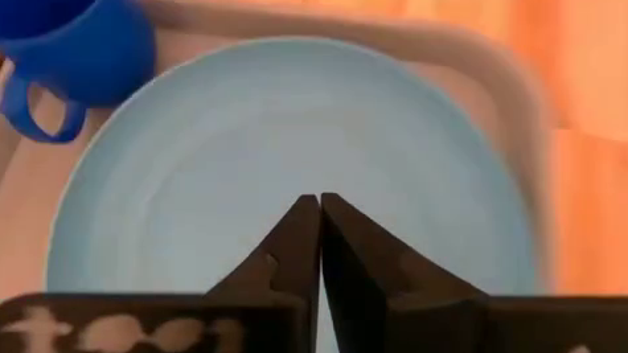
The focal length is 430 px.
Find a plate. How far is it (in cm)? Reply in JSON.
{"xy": [287, 117], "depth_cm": 29.2}
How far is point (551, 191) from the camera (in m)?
0.240
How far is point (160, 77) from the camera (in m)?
0.281
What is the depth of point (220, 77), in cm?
29.3
